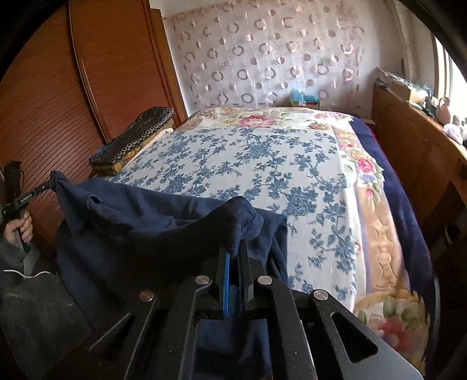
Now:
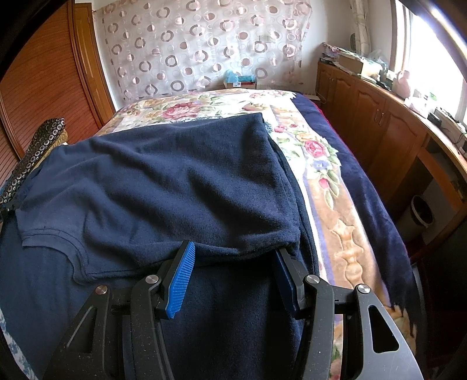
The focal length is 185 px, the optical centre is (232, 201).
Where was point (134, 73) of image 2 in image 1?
[207, 81]
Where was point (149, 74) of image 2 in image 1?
[221, 84]
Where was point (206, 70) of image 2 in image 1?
[274, 87]
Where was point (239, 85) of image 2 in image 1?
[304, 104]
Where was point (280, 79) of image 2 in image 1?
[340, 102]
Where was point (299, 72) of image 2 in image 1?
[357, 96]
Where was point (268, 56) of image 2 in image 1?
[329, 79]
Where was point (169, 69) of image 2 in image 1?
[240, 82]
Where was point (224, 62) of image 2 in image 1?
[290, 81]
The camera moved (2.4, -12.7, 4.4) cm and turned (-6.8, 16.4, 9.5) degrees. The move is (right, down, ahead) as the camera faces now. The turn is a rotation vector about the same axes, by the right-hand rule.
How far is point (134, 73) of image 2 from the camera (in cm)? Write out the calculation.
In image 1: (207, 81)
Lens distortion: too large to triangulate
Estimated depth ≈ 148.6 cm
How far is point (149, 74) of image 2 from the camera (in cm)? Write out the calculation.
In image 1: (221, 84)
Lens distortion: too large to triangulate
Estimated depth ≈ 153.7 cm
